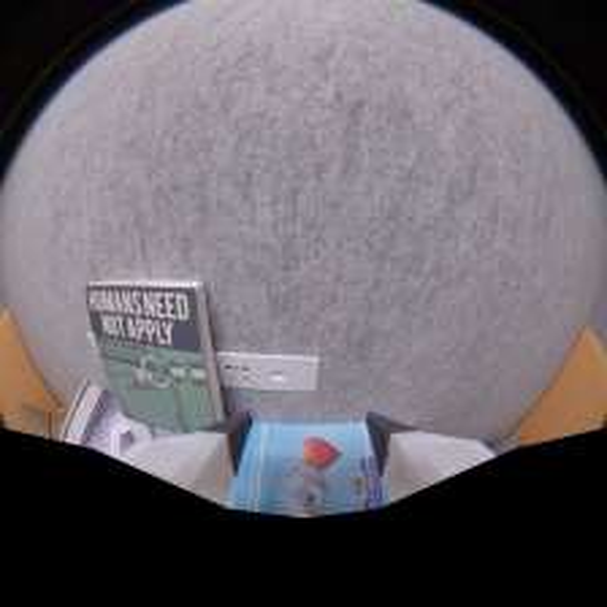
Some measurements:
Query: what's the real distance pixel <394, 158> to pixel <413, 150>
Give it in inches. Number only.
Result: 0.6
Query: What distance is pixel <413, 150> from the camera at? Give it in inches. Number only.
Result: 4.6
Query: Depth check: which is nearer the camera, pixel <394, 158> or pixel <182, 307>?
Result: pixel <394, 158>
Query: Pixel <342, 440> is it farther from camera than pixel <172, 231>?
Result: Yes.
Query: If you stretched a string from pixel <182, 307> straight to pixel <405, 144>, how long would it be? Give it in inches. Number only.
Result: 7.5
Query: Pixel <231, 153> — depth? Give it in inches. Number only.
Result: 4.8
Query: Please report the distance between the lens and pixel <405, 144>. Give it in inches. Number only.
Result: 4.5
